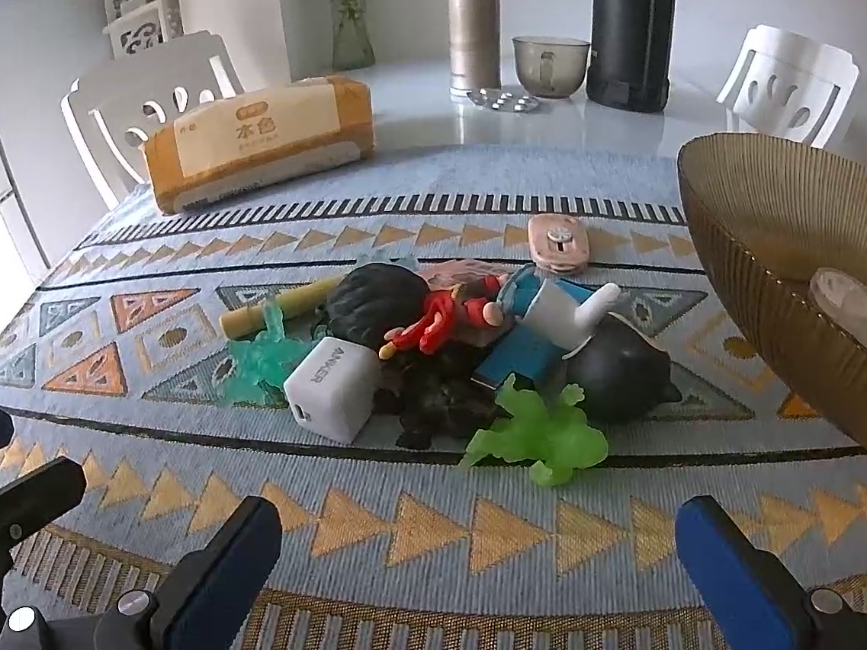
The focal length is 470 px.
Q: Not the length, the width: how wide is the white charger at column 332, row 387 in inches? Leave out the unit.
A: 1.2
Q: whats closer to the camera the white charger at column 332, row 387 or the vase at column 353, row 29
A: white charger
